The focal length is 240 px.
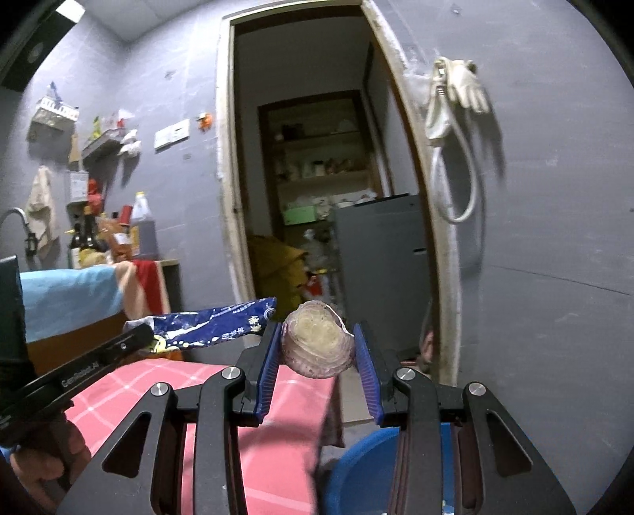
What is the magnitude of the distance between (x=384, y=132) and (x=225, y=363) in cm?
180.2

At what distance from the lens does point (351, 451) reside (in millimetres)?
279

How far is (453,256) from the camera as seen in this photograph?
732mm

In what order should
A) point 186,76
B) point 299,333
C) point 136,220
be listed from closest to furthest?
1. point 299,333
2. point 136,220
3. point 186,76

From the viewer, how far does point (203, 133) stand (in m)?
0.747

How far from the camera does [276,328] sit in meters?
0.113

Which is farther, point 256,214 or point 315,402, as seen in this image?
point 256,214

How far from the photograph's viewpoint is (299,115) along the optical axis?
6.449 ft

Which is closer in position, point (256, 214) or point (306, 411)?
point (306, 411)

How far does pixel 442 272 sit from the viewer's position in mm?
774

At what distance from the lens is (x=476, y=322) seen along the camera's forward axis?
73.6cm

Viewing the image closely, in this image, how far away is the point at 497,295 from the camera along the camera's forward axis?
0.617m

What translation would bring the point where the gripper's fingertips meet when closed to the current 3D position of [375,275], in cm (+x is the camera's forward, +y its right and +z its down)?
(99.6, 28.6, 1.7)

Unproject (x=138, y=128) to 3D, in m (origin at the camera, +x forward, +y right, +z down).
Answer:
(0.756, -0.796, -0.614)

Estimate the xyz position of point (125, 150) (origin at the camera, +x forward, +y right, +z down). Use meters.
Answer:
(0.707, -0.794, -0.477)

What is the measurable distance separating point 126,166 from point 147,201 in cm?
25.3

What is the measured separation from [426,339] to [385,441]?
92.5 centimetres

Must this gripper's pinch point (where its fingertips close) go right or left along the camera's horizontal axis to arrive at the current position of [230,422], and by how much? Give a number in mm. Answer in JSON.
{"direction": "left", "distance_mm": 25}

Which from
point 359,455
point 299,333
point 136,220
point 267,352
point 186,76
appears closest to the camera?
point 267,352

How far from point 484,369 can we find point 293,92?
2457mm

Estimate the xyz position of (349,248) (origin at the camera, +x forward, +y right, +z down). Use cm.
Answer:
(111.3, 16.0, -7.0)

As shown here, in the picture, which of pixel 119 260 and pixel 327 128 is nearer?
pixel 119 260

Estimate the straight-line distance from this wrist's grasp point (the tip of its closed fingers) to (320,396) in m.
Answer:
0.258

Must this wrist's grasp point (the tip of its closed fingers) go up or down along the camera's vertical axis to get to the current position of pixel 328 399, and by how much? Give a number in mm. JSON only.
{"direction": "down", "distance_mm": 169}

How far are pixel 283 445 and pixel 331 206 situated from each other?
1.850 m

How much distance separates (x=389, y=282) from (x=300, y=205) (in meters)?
1.160

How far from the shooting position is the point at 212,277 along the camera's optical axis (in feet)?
2.599
